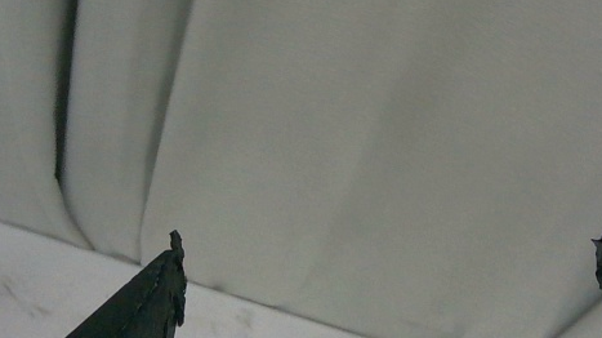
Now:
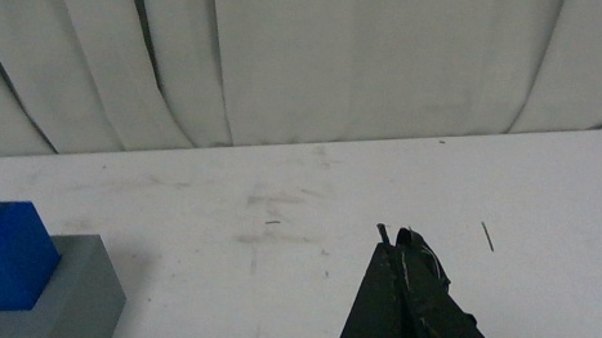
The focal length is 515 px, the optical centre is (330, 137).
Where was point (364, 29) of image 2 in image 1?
[358, 208]
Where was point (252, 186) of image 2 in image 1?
out of view
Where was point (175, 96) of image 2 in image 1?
[78, 191]
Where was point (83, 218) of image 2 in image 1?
out of view
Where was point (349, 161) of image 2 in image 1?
out of view
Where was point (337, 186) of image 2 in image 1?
out of view
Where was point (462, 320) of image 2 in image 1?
on the gripper
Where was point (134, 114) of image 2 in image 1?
[16, 190]
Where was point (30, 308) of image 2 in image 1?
out of view
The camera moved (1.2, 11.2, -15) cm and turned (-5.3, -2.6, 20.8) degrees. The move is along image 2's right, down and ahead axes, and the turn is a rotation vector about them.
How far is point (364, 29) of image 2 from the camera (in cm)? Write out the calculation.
In image 1: (358, 208)
Lens distortion: small
Without the rotation = (358, 208) rotated by (5.3, 2.6, -20.8) degrees = (396, 142)
Disparity in y = 142 − 29 = 113 px
Pixels from centre = 142 − 137 = 5 px
Depth = (focal length × move down − pixels from centre × move ahead) / disparity = (515 × 11.2 − 5 × (-15)) / 113 = (5768 − (-75)) / 113 = 5843 / 113 = 51.7 cm
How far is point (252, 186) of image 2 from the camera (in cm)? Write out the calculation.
In image 1: out of view, so can't triangulate
Depth ≈ 56.1 cm
